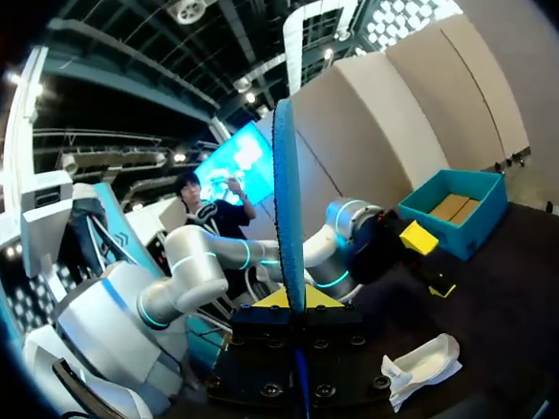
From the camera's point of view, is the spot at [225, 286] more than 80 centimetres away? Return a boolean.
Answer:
False
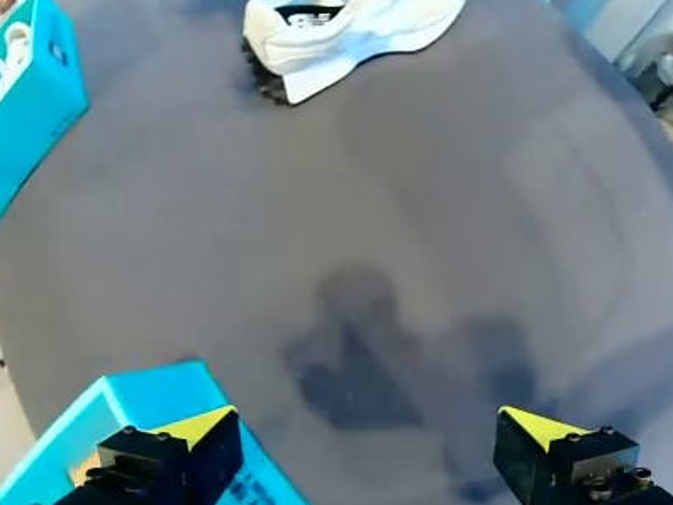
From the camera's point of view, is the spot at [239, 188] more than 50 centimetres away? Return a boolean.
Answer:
False
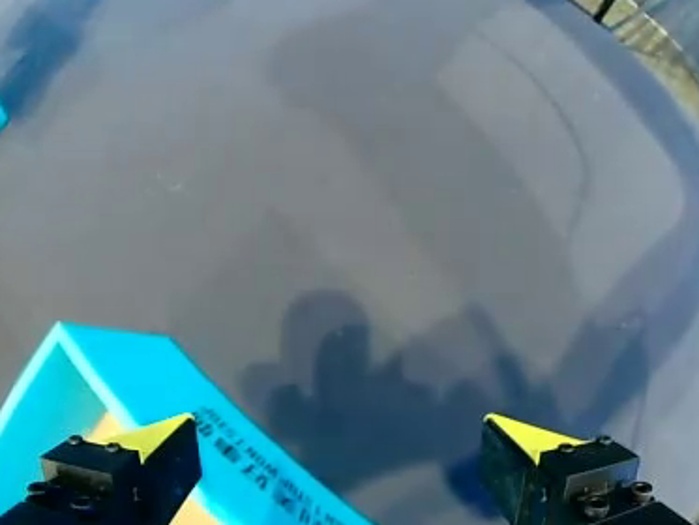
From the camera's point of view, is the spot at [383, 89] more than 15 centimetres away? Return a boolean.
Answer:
True
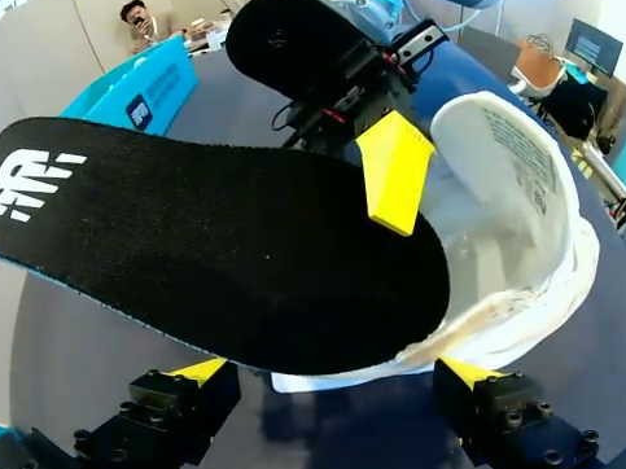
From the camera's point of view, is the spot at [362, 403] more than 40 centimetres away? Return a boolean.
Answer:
False
